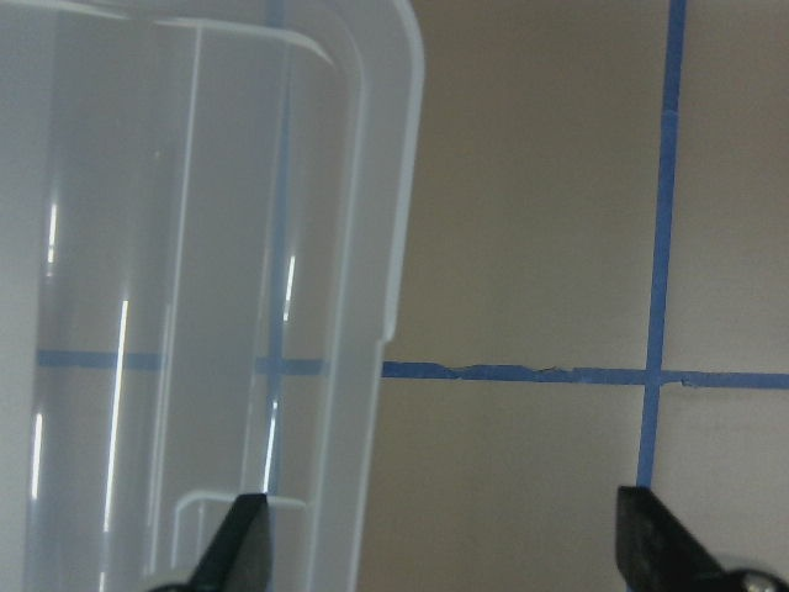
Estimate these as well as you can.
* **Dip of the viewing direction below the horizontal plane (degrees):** 84
